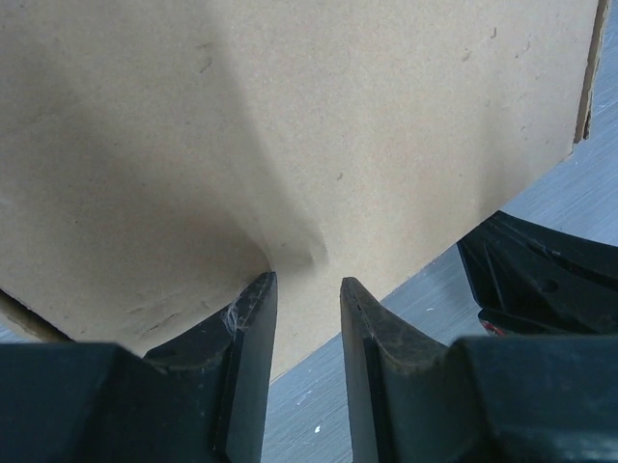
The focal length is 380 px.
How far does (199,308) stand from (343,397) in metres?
0.253

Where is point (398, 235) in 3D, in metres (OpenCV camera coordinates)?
(0.040, 0.001, 0.171)

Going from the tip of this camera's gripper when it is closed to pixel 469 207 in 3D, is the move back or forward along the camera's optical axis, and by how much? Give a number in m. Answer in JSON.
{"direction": "forward", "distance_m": 0.043}

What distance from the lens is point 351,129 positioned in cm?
12.9

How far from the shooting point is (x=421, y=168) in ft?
0.515

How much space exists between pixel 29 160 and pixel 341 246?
10.5 centimetres

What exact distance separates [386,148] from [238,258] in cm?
6.8

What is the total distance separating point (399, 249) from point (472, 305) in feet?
0.843

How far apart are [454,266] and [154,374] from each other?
0.325m

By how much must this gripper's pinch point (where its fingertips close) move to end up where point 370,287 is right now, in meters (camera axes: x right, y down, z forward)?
(0.031, 0.009, 0.028)

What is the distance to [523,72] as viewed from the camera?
161mm

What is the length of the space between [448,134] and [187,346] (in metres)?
0.131

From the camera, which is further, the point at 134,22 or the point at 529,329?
the point at 529,329

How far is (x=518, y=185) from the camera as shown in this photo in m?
0.207

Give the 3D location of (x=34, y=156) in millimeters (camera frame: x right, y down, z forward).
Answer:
(-64, -18, 87)

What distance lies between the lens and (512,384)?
32 millimetres

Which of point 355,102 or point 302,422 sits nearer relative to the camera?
point 355,102

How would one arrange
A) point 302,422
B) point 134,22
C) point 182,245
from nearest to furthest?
point 134,22 → point 182,245 → point 302,422

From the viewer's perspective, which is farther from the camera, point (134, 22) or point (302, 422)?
point (302, 422)

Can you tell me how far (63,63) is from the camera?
8.3 centimetres

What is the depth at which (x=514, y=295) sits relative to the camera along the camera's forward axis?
224mm

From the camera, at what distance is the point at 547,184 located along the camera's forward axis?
1.147 feet

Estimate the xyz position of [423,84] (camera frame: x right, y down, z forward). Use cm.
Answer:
(4.1, -5.4, 13.5)

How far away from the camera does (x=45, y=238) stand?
0.096 m

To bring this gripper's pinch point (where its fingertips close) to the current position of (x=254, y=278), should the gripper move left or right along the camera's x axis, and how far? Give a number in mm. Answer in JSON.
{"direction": "left", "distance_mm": 18}

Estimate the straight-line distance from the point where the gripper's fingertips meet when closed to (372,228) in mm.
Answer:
36

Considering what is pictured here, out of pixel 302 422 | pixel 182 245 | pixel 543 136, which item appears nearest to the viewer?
pixel 182 245
